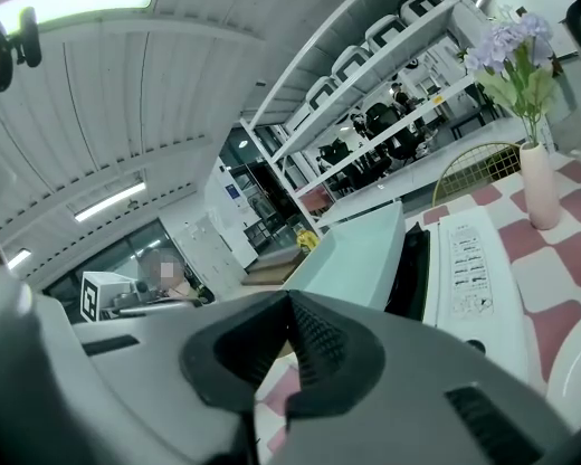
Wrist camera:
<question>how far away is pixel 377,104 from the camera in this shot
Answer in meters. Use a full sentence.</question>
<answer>The distance between the lens and pixel 377,104 is 1.68 m.</answer>
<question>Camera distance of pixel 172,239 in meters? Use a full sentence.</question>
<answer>Pixel 172,239 sits 3.68 m from the camera.</answer>
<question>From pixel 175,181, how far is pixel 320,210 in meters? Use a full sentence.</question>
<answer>Pixel 175,181 and pixel 320,210 are 3.30 m apart.</answer>
